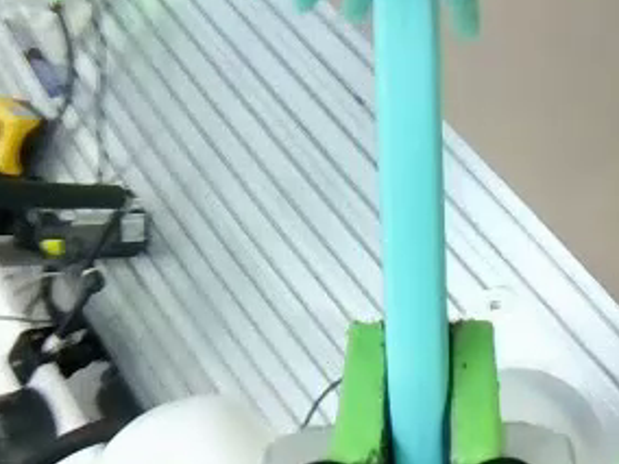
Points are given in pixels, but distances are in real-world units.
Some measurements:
spatial distance the point at (284, 229) to the point at (506, 332)	24.7 centimeters.
the point at (482, 225) camera range	65.3 centimeters.
lens-to-point at (506, 332) distance	63.9 centimeters.
range the point at (602, 391) to the point at (325, 343)	27.0 centimeters.
lens-to-point at (572, 397) distance	58.6 centimeters.
direct distance the point at (572, 397)–the point at (482, 225)	16.3 centimeters.
the point at (16, 181) depth (from camera)	63.9 centimeters.
